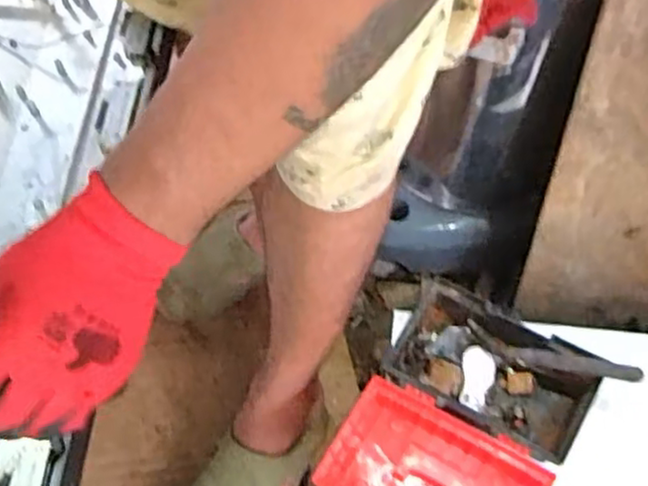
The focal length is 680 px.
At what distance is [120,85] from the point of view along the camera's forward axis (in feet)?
2.13

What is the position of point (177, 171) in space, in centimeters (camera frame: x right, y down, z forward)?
(-7.3, -3.3, 34.7)

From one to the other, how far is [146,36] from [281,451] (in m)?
0.45

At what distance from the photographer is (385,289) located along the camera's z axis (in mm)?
942

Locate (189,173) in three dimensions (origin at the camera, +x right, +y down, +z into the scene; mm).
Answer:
(-68, -32, 348)

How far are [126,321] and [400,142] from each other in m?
0.27

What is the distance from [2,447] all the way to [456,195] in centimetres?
65.4

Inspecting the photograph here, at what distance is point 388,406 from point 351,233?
21.9 cm

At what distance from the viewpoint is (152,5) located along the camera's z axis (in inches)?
26.29

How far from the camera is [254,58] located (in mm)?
324

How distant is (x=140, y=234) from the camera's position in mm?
374

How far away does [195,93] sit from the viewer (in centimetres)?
33.9

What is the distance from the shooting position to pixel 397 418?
68.6 cm

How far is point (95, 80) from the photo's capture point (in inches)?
26.07

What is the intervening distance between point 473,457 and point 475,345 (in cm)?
12.3

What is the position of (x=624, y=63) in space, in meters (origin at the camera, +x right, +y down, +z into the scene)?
(0.278, -0.160, 0.673)

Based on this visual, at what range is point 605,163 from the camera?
0.72 meters
